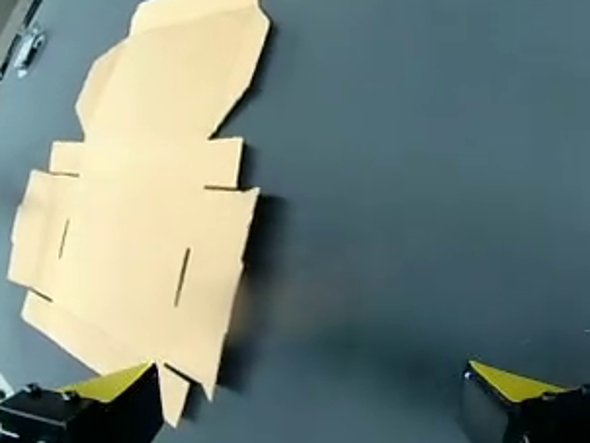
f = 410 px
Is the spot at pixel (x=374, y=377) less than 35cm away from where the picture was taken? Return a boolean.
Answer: True
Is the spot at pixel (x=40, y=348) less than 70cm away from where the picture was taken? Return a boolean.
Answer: True
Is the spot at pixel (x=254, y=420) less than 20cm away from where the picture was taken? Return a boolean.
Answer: False
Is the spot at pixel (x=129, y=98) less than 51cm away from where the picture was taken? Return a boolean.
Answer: True
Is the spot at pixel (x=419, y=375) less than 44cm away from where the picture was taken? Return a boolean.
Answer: True
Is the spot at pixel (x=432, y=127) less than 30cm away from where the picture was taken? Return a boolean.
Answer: True
